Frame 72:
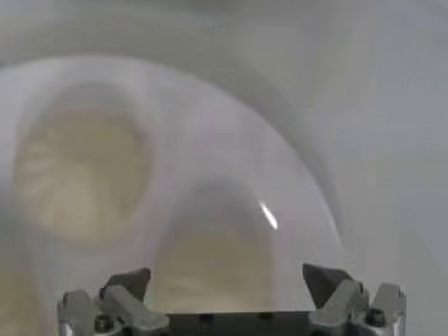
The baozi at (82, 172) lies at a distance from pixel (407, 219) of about 25.0 cm.
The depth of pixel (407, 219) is 33.3 cm.
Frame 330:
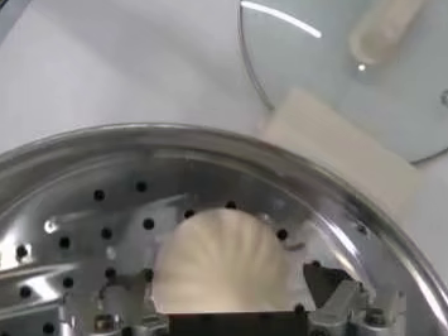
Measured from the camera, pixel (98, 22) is 38.7 cm away.
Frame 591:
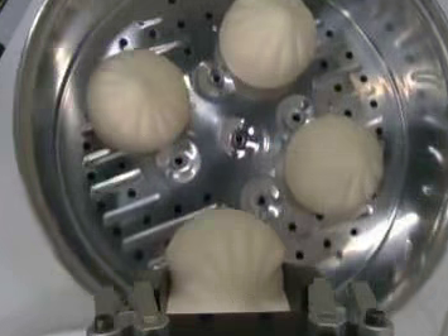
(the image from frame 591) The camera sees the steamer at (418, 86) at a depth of 32.2 cm.
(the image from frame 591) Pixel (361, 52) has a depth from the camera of 34.0 cm.
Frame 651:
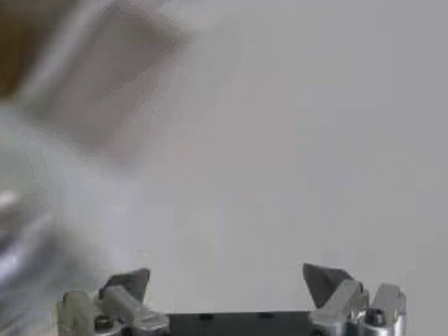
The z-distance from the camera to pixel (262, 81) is 64.8 cm.
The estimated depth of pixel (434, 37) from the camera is 46.7 cm.
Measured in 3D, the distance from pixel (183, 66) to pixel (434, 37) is 47.7 cm.
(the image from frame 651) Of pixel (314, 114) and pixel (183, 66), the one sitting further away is pixel (183, 66).
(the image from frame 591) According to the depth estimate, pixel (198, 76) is 33.0 cm from the camera.
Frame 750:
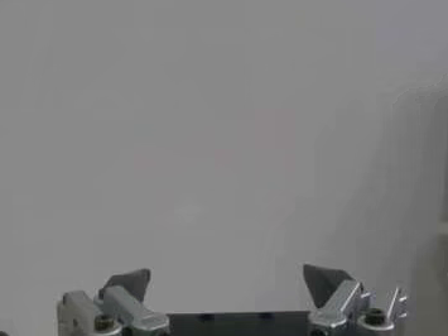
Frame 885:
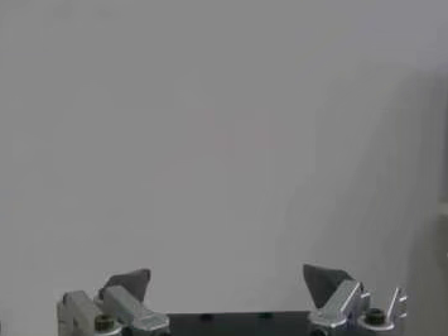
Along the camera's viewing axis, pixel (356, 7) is 59.6 cm out.
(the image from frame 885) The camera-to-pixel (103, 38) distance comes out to 51.9 cm.
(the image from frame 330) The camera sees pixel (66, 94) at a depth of 38.1 cm.
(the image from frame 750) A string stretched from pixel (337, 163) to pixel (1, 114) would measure 44.5 cm.
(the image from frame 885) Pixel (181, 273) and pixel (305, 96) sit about 29.0 cm from each other.
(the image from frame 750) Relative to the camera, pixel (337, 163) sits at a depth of 58.9 cm.
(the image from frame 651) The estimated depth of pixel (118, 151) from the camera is 82.9 cm.
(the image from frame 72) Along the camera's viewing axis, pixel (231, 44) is 32.6 cm out.
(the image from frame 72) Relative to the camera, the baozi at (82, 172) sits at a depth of 26.9 cm.
